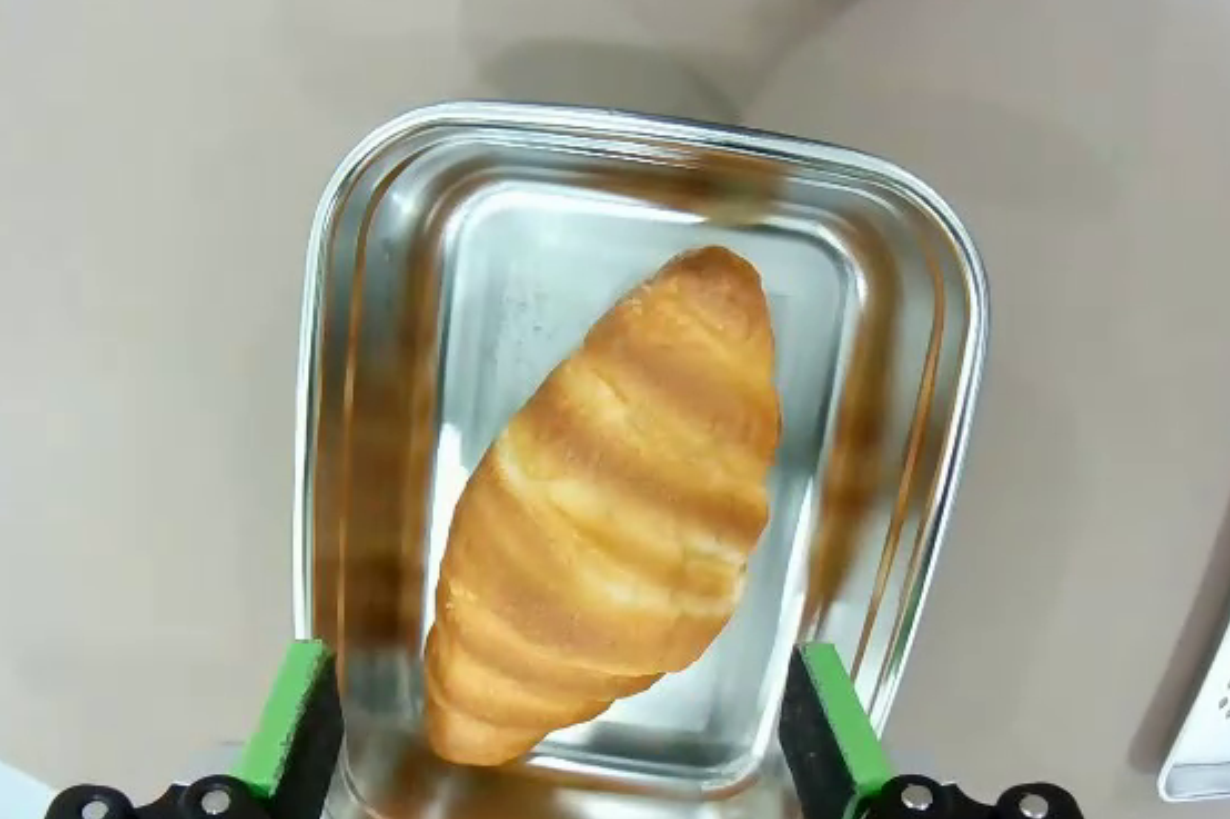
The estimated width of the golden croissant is 6.5 cm.
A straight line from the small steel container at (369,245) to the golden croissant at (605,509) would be 7.3 cm long.
